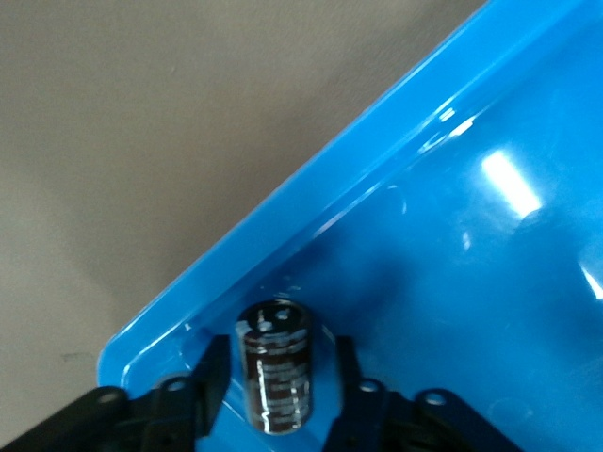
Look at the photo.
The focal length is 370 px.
1. Is the breadth of the dark electrolytic capacitor at (x=275, y=372) smaller than 10 mm?
No.
2. how long is the dark electrolytic capacitor at (x=275, y=372)
No need to be exact. Answer in a sentence.
The object referred to as the dark electrolytic capacitor at (x=275, y=372) is roughly 53 mm long.
